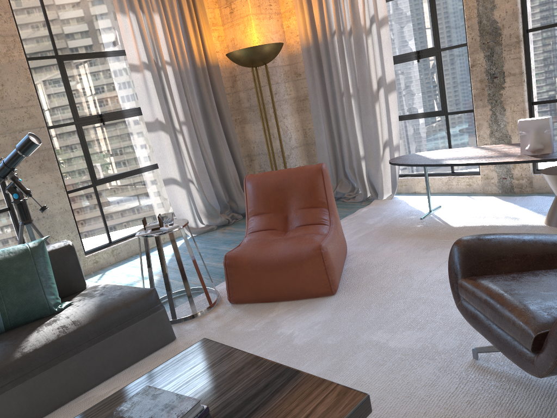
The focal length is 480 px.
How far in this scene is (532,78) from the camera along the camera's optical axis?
427 centimetres

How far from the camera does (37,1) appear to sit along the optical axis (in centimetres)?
440

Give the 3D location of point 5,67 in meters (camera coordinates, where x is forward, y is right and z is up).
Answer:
(4.16, -2.35, 1.22)

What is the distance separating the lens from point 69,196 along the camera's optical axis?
15.3 ft

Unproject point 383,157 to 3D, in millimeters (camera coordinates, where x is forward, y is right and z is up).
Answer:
(5166, 1127, 550)

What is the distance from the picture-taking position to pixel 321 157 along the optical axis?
227 inches

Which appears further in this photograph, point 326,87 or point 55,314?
point 326,87

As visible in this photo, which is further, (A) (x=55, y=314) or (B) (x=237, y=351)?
(A) (x=55, y=314)

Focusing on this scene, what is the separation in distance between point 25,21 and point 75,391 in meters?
3.43

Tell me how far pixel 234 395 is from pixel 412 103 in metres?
4.13

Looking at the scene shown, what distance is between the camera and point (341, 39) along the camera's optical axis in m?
5.13

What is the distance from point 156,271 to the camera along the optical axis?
4.39 m

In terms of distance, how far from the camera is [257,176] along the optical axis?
12.4 feet

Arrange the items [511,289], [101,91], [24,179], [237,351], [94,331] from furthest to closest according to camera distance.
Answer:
[101,91], [24,179], [94,331], [237,351], [511,289]

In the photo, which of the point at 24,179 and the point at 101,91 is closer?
the point at 24,179

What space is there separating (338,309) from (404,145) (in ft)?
9.53

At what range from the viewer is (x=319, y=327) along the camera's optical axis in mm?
2753

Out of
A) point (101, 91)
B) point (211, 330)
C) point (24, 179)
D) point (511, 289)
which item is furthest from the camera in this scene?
point (101, 91)

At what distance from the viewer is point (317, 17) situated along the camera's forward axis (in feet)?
17.2

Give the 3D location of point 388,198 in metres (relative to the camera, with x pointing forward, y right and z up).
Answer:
(5.29, 1.20, 0.12)

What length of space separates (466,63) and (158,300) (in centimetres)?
361

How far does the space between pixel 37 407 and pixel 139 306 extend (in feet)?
2.30

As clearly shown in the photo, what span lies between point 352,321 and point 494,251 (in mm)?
954
